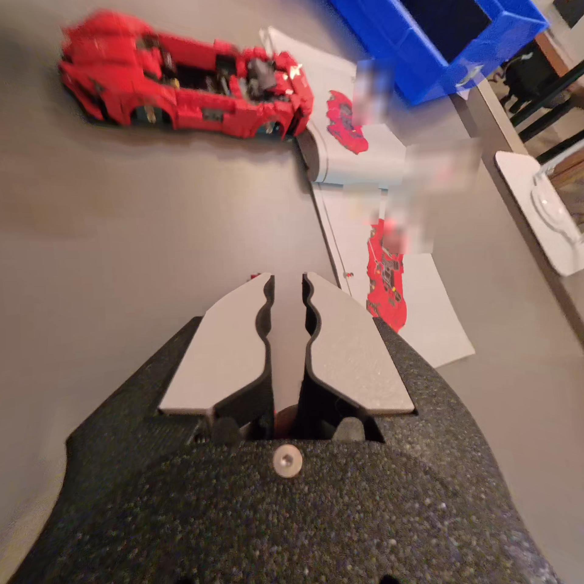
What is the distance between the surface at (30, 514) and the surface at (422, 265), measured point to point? roughly 30.7 centimeters
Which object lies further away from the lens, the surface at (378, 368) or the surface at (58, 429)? the surface at (58, 429)
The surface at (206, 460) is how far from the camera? roughly 5.0 centimeters
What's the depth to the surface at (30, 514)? roughly 10.2 centimeters
